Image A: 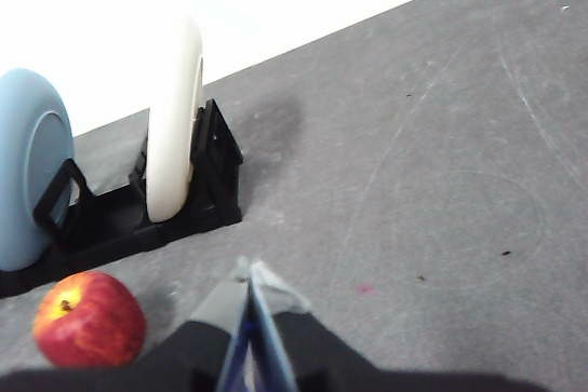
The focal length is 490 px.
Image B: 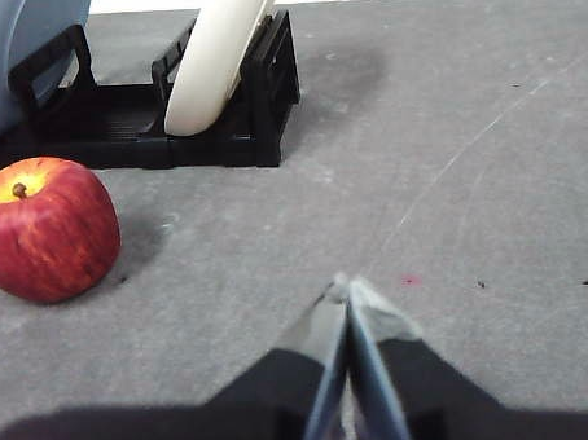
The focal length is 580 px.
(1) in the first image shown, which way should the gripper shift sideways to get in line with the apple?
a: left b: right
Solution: a
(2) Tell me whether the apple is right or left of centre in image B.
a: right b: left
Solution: b
